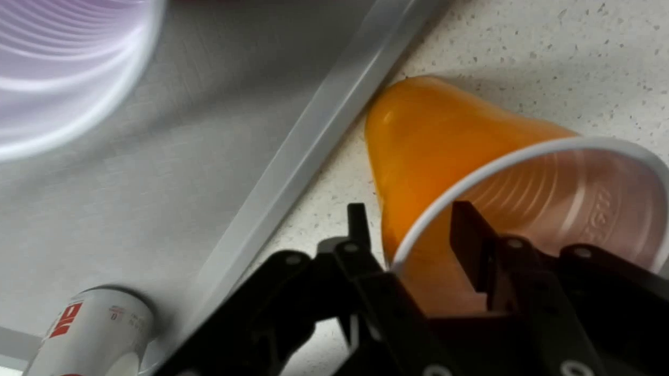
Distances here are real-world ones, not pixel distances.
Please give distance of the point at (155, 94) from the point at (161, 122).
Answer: Roughly 15 mm
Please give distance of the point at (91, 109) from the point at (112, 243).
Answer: Roughly 87 mm
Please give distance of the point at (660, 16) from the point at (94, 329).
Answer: Roughly 353 mm
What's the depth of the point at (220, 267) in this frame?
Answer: Roughly 250 mm
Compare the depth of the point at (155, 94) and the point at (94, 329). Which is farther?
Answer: The point at (94, 329)
